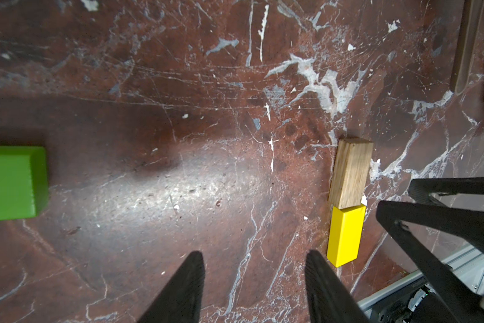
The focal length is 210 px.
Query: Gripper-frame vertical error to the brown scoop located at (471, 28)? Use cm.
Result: up 9.0
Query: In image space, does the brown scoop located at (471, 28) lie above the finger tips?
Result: yes
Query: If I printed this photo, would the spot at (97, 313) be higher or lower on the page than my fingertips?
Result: lower
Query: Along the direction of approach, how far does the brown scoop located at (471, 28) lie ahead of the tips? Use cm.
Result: 16.0
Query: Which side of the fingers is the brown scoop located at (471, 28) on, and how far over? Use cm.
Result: right 20.6
